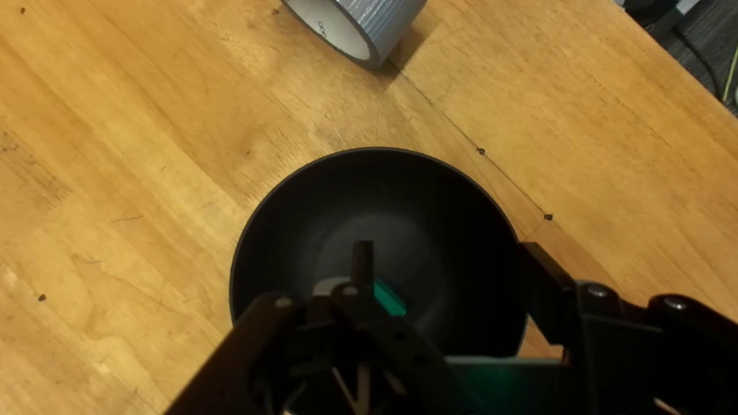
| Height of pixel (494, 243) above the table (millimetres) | 42 |
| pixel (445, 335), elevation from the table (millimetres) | 18 |
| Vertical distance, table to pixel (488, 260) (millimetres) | 35 |
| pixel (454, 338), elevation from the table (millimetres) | 22 |
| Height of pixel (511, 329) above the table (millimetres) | 55 |
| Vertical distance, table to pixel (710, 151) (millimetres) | 0 |
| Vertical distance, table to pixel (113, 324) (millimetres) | 0 |
